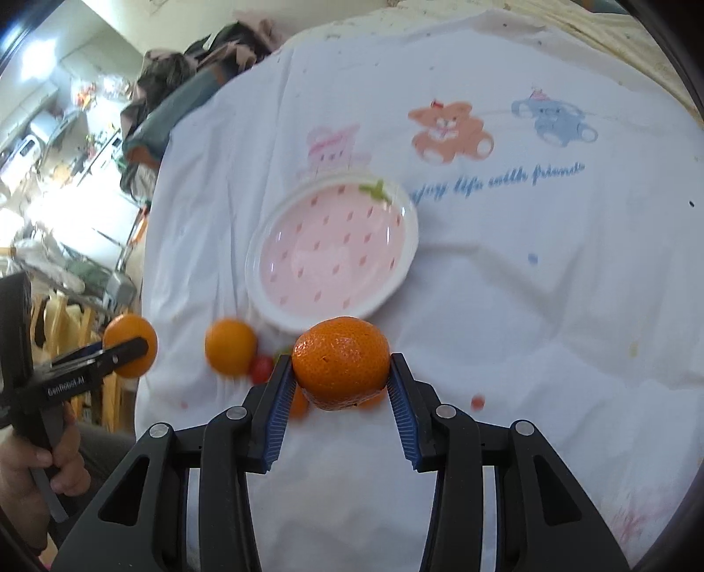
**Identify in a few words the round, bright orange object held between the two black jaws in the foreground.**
An orange or mandarin

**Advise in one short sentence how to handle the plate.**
Grip it gently by the rim and keep it level.

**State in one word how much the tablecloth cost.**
Unknown

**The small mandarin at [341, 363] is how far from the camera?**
approximately 3.9 inches

